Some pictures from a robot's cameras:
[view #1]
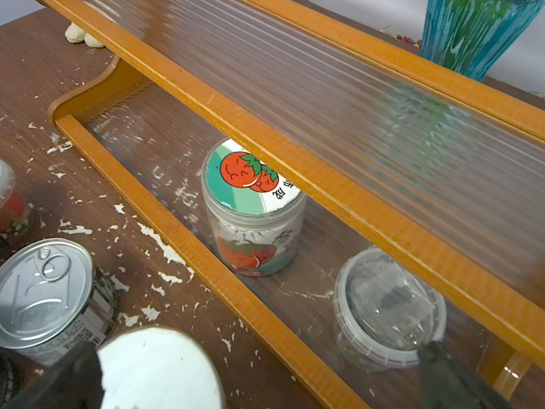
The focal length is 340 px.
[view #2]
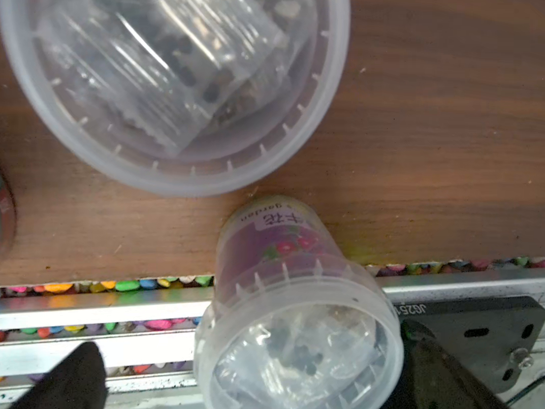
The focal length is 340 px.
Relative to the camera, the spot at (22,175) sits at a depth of 13.3 cm.
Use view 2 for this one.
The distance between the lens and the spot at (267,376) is 10.0 cm.
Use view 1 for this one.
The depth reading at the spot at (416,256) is 16.2 cm.
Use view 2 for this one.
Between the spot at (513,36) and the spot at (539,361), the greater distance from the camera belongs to the spot at (539,361).
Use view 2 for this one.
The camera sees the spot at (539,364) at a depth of 25.1 cm.
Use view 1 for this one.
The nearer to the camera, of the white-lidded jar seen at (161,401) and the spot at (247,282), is the white-lidded jar seen at (161,401).
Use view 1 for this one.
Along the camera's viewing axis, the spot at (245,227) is 24.2 cm out.
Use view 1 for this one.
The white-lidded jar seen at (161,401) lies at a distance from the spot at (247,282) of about 13.5 cm.
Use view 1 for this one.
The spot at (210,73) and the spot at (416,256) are 17.5 cm apart.
